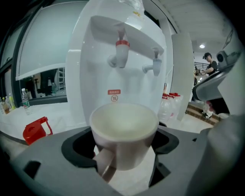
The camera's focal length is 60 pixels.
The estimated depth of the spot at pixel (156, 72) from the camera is 14 cm.
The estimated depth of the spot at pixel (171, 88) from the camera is 99 cm.
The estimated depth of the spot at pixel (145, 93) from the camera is 20 cm.
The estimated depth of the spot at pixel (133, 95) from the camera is 18 cm.
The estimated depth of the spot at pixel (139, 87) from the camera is 18 cm.
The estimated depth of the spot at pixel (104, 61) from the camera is 11 cm.
